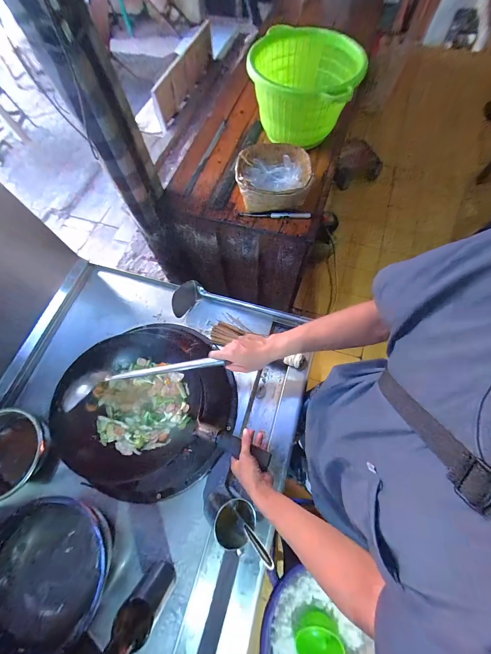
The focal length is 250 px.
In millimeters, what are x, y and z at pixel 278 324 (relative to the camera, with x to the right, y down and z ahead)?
(110, -9, 838)

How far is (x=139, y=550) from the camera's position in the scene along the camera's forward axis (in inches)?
24.88

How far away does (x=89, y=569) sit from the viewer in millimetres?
595

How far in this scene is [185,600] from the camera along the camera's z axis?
61.1 centimetres

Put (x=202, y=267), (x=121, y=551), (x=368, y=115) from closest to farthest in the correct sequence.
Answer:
(x=121, y=551)
(x=202, y=267)
(x=368, y=115)

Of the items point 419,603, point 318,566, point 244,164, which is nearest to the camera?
point 419,603

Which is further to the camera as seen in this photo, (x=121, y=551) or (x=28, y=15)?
(x=121, y=551)

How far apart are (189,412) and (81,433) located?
27.5 cm

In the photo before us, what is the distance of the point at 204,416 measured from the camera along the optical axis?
68.5cm

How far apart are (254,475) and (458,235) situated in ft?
7.305

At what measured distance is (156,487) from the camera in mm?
641

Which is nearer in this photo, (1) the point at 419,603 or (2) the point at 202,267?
(1) the point at 419,603

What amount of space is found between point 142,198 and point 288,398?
2.591ft

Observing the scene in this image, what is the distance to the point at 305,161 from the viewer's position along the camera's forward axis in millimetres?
801

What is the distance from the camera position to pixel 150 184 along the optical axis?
837 millimetres

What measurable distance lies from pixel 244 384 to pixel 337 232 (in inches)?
48.17

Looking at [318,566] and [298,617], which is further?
[298,617]

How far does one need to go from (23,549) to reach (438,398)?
3.043ft

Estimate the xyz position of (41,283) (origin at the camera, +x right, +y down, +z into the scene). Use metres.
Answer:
(-0.694, -0.149, 0.859)

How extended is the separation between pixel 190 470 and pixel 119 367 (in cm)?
34.6

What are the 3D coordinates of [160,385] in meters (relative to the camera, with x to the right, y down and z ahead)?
(-0.250, 0.172, 0.746)

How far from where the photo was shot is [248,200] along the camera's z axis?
0.775 m

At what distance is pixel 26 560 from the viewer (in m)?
0.599
